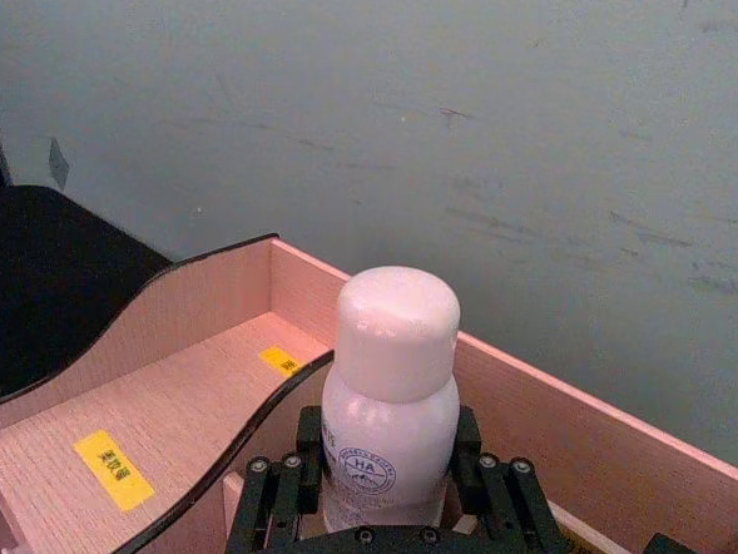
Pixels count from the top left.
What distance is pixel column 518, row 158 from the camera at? 0.281 m.
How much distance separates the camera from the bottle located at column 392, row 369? 0.123 m.
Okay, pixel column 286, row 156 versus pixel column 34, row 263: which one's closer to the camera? Pixel column 286, row 156.
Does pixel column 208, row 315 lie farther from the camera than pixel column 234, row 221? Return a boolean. False
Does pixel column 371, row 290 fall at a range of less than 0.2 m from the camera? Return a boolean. True
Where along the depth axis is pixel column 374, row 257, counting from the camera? 0.378 m.
